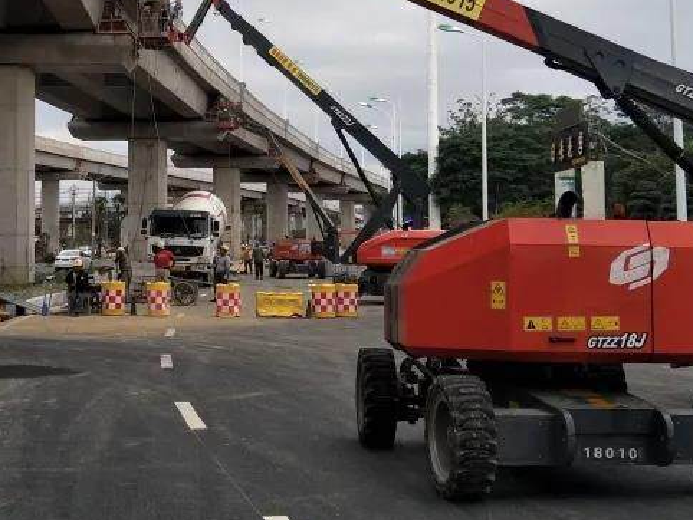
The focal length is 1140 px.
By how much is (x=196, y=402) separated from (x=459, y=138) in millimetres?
55751

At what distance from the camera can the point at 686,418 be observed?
8.93m

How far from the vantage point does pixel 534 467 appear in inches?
366

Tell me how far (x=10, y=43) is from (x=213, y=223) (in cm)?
1445

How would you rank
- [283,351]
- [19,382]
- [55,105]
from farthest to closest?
[55,105] > [283,351] > [19,382]

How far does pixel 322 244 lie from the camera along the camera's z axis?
48728 millimetres

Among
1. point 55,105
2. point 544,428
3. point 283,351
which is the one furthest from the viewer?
point 55,105

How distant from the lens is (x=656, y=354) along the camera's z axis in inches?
360

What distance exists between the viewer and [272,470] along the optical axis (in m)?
9.69

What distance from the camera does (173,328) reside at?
25787mm

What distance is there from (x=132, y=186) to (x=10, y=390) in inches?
1715

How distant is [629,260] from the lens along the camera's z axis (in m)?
8.95

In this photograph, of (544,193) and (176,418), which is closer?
(176,418)

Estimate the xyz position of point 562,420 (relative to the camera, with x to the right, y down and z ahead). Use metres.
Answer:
(1.53, 1.13, 8.59)

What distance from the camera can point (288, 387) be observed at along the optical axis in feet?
51.2

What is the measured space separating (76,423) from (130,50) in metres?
25.7

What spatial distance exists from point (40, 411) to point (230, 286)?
18172 millimetres

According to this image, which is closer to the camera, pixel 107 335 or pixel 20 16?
pixel 107 335

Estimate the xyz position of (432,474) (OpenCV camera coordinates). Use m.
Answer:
(0.63, 1.64, 9.13)

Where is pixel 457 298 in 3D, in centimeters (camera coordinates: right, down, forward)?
(84, 28, 900)

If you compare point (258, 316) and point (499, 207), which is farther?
point (499, 207)

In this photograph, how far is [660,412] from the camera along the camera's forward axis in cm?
887

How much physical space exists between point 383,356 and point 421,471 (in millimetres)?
1341
